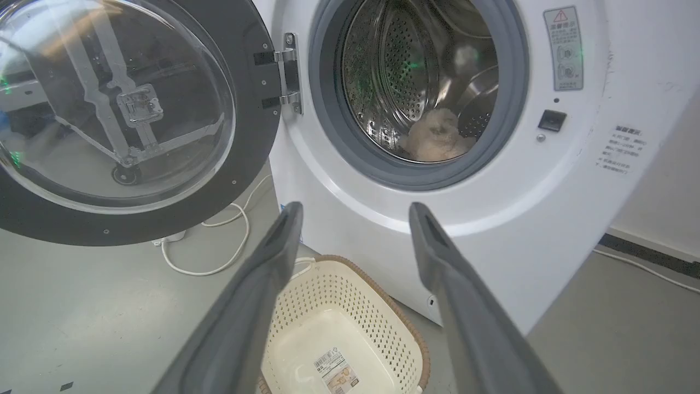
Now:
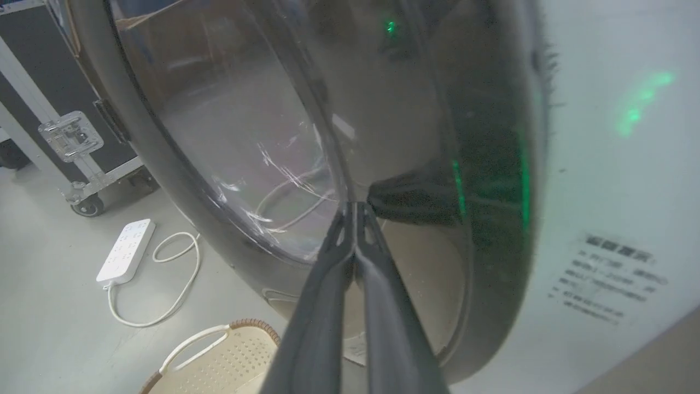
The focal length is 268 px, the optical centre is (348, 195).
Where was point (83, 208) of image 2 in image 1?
[123, 175]
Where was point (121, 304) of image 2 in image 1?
[175, 257]
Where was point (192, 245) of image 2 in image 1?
[240, 214]
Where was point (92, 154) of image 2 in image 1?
[151, 124]
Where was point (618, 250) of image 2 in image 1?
[628, 131]
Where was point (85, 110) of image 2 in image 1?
[155, 84]
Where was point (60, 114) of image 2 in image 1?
[135, 83]
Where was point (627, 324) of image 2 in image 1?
[631, 171]
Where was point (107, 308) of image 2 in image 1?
[161, 260]
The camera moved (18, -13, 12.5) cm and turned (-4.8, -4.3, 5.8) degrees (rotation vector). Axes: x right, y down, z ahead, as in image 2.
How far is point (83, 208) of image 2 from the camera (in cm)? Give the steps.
In image 1: (123, 175)
Lens distortion: too large to triangulate
Estimated depth ~ 97.2 cm
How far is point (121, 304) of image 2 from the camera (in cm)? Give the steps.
In image 1: (175, 257)
Lens distortion: too large to triangulate
Estimated depth ~ 68.5 cm
